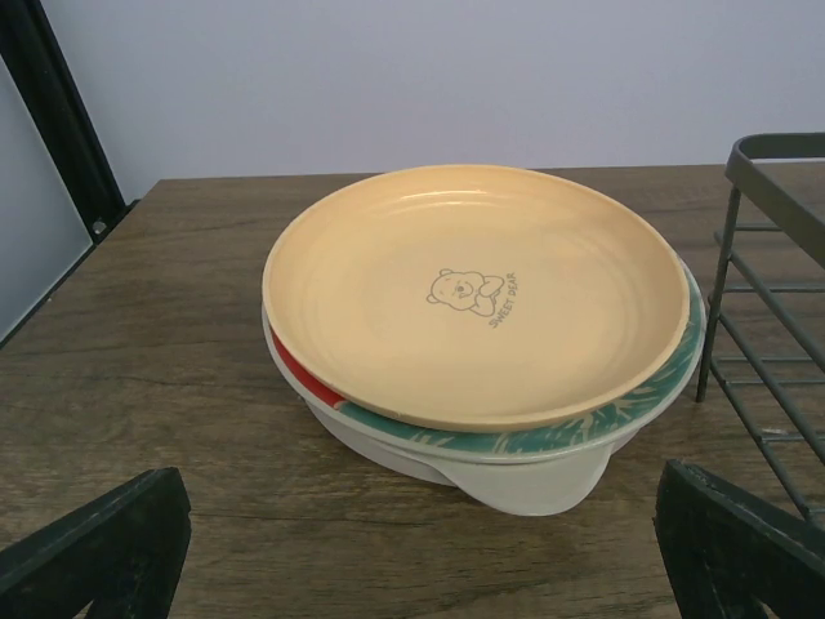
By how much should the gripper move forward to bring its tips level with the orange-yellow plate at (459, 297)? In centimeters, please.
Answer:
16.8 cm
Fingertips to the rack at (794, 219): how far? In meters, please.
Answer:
0.136 m
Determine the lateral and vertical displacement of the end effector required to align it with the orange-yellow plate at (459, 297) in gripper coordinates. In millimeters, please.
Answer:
right 21 mm, then down 30 mm
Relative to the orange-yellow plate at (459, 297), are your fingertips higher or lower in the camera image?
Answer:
lower
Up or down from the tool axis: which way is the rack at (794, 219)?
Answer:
up
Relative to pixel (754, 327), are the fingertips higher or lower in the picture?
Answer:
lower
